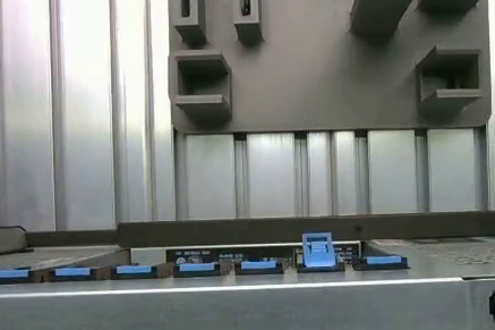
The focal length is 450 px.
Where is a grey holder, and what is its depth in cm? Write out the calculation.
Position in the image: (450, 73)
Endpoints: (416, 85), (479, 85)
Size in the image = 479 - 416 = 63 px
Actual size ~ 4.1 cm
Distance = focal length * actual size / size in the image = 450 * 4.1 / 63 = 29.3 cm
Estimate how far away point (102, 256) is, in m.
0.231
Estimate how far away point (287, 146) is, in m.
0.299
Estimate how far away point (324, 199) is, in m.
0.298
